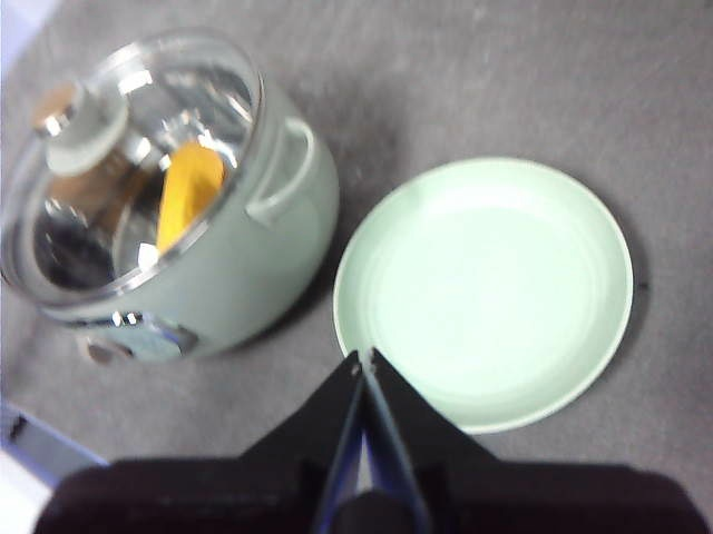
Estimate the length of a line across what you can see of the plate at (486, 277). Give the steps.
True span ≈ 20.0 cm
Edges: (372, 210), (607, 361)
Apparent span = √((607 − 372)² + (361 − 210)²) = 279 px
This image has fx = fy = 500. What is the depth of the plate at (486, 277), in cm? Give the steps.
Depth = focal length × true span / apparent span = 500 × 20.0 / 279 = 35.8 cm
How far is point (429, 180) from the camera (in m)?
0.40
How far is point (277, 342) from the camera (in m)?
0.42
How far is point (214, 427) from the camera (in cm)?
40.7
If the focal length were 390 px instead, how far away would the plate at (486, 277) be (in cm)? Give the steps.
Depth = focal length × true span / apparent span = 390 × 20.0 / 279 = 28.0 cm
